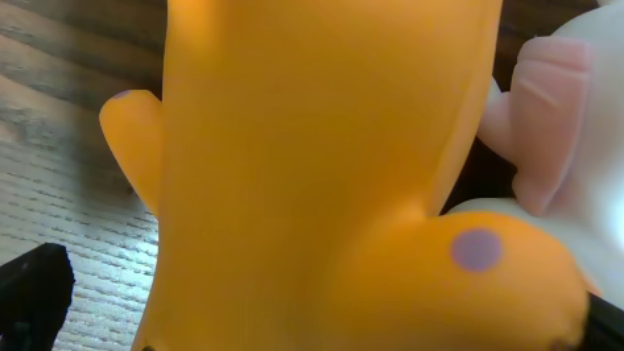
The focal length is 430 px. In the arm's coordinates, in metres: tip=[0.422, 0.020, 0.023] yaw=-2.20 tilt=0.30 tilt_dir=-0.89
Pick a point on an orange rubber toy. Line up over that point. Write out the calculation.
Orange rubber toy: pixel (317, 129)
Going straight down, the gripper lands at: (262, 268)
Offset right in the picture ≈ 0.008 m
Offset up in the picture ≈ 0.034 m
Picture right, in the arm's axes = (cos(yaw), sin(yaw)) = (cos(-2.20), sin(-2.20)) = (-0.589, -0.808)
Picture up, in the arm's axes = (-sin(yaw), cos(yaw)) = (0.808, -0.589)
Move = offset right × picture right + offset up × picture up = 0.008 × (-0.589, -0.808) + 0.034 × (0.808, -0.589) = (0.023, -0.026) m
Target = tip + move = (0.422, 0.020) + (0.023, -0.026) = (0.445, -0.006) m
Distance to move = √(0.023² + (-0.026)²) = 0.035 m
Already lined up (within 0.02 m)? 0.035 ≥ 0.02, so no
